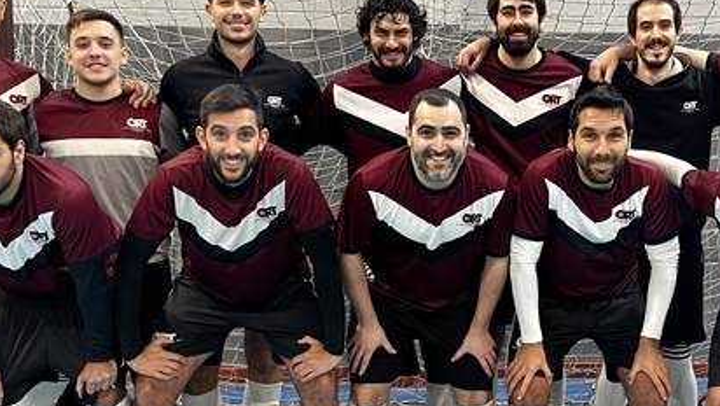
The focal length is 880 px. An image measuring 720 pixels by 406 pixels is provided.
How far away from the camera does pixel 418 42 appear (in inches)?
144

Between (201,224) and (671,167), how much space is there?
5.75 ft

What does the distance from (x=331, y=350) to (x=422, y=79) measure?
1166 millimetres

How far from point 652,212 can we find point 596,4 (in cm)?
290

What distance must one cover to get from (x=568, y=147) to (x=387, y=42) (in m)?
0.83

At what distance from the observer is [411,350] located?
343cm

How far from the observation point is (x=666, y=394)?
3062 mm

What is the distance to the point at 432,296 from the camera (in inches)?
129

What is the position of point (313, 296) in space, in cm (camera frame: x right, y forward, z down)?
(-17, 328, 35)

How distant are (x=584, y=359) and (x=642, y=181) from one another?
2721 millimetres

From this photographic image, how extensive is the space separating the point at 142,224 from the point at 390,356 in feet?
3.23

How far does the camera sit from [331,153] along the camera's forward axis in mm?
5466

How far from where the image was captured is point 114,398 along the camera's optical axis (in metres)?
3.22

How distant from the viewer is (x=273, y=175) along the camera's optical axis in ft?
10.3

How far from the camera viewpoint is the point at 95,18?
348cm

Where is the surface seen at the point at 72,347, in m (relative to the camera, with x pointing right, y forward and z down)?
(-0.98, 3.18, 0.50)

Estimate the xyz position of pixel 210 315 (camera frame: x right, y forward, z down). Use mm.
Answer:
(-524, 3212, 405)

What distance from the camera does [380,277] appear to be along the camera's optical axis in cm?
334
